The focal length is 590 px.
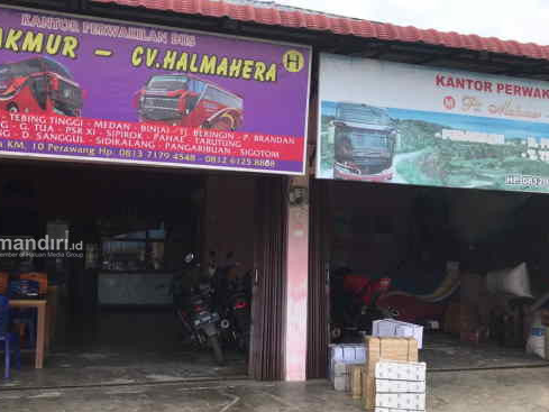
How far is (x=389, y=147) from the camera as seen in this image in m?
5.98

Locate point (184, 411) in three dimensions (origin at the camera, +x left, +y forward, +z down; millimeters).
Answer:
(846, 5506, 1936)

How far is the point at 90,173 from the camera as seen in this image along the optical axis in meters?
12.2

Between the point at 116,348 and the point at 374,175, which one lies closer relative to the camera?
the point at 374,175

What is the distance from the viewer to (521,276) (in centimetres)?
911

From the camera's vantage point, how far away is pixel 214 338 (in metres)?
7.37

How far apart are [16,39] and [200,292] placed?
422cm

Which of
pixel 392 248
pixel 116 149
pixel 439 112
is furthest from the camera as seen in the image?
pixel 392 248

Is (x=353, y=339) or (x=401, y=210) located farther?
(x=401, y=210)

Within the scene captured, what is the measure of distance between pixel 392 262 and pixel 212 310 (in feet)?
19.4

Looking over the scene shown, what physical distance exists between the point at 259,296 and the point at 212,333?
102 centimetres

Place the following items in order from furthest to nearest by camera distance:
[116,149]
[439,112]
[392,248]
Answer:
[392,248] > [439,112] > [116,149]

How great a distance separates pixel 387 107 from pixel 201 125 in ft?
6.37

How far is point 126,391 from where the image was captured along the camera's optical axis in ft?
20.2

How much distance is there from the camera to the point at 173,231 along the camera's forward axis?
42.0ft

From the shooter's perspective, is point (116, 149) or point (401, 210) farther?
point (401, 210)

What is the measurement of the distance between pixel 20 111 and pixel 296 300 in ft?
11.3

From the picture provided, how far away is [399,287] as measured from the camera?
36.3ft

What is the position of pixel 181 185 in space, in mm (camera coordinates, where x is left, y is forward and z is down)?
(1996, 12674, -430)

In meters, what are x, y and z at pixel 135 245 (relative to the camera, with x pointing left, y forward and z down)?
(2.98, 12.65, 0.85)

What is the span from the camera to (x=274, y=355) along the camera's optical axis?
21.8 feet

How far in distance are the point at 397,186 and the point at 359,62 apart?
7340 millimetres

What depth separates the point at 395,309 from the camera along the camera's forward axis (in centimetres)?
1040
